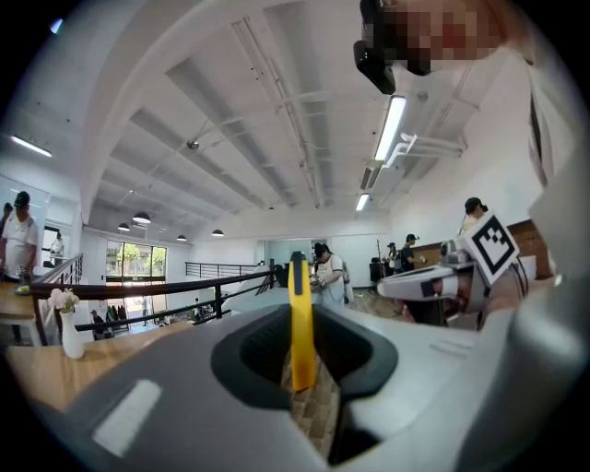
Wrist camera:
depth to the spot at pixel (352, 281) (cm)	521.0
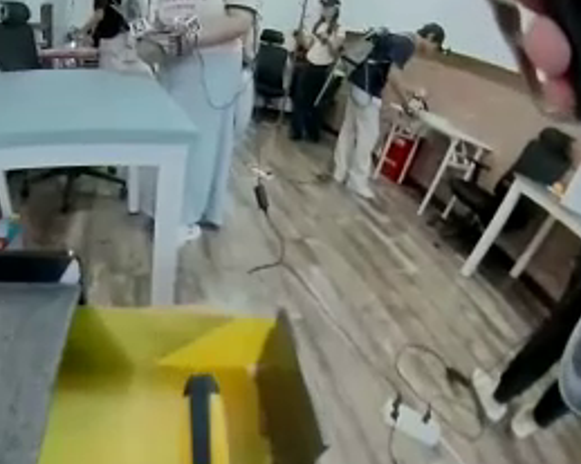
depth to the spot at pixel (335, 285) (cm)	175.6
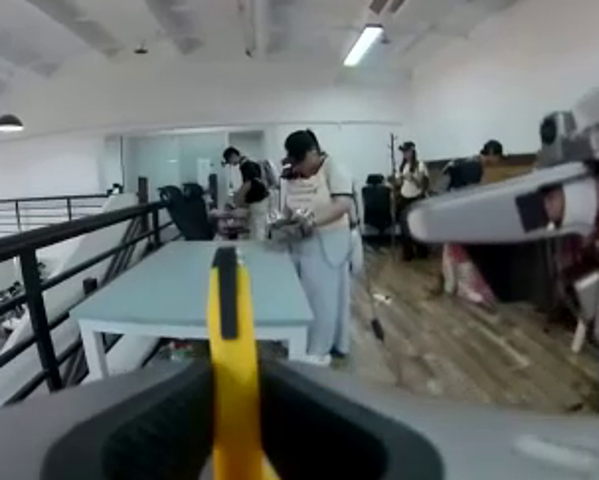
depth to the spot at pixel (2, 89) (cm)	371.8
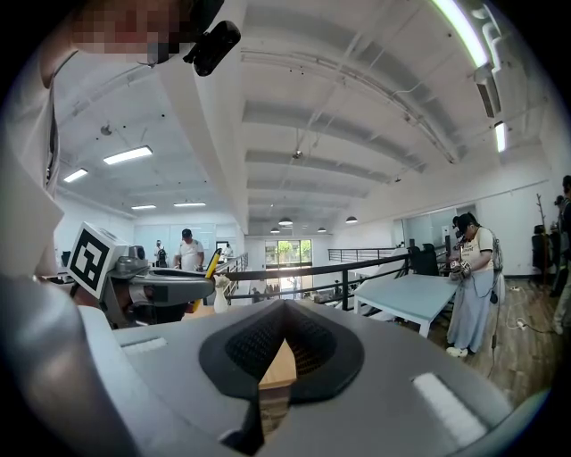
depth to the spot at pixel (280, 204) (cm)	610.9
